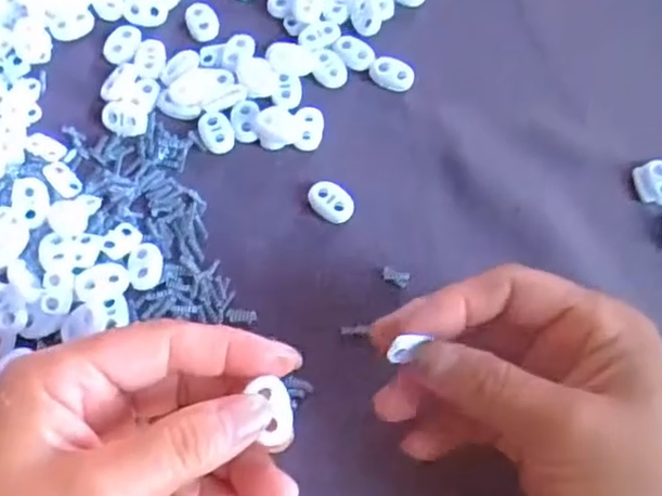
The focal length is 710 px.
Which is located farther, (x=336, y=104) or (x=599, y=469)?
(x=336, y=104)

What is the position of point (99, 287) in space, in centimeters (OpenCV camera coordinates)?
(-9.9, 1.7, 30.2)

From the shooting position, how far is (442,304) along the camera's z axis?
10.08 inches

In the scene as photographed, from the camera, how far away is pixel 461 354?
0.248 metres

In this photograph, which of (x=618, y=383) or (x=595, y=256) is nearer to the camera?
(x=618, y=383)

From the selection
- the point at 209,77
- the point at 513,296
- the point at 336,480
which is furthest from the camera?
the point at 209,77

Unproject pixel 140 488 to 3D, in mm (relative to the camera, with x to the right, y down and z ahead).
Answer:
(-53, 67, 197)

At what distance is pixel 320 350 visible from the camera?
0.304 meters

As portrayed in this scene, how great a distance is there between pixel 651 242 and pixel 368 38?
171mm

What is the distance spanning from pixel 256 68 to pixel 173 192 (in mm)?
77

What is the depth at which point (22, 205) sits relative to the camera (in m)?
0.315

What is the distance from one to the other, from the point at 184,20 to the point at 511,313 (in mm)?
229

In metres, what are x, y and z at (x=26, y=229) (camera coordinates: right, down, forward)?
(-0.135, -0.008, 0.310)

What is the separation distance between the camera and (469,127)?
0.349 meters

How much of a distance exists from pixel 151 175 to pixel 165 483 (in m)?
0.171

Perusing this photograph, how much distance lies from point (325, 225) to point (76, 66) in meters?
0.154

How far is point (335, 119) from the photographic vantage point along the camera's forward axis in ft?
1.152

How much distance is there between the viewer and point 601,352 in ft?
0.781

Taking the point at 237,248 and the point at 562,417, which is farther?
the point at 237,248

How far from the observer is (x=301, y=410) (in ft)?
0.963

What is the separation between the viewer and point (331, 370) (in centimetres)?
30.0

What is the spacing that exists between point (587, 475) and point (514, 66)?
0.713ft

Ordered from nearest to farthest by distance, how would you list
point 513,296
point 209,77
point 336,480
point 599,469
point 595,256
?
point 599,469
point 513,296
point 336,480
point 595,256
point 209,77
